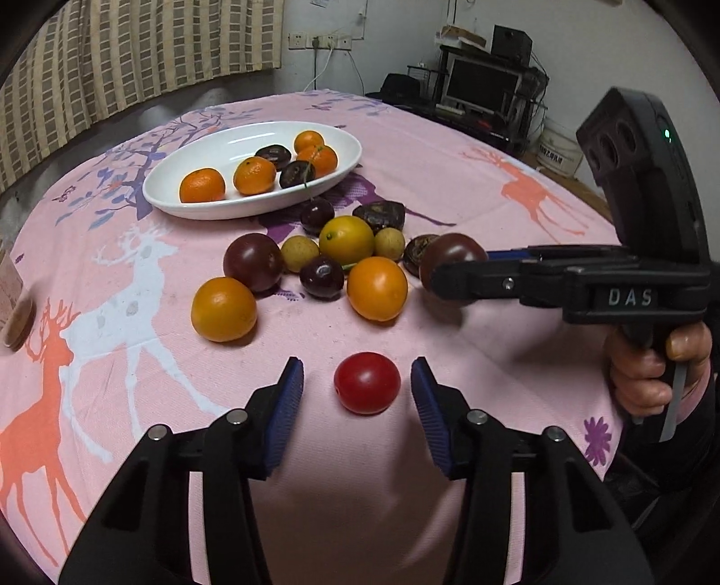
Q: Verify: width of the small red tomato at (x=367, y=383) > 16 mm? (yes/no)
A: Yes.
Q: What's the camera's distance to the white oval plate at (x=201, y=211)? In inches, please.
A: I'd estimate 7.4 in.
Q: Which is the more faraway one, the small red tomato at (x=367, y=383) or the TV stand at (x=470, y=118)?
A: The TV stand, it's more distant.
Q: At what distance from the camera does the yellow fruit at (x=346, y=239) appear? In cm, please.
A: The depth is 17.2 cm.
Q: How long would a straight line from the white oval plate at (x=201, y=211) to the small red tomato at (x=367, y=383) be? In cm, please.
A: 18.1 cm or so.
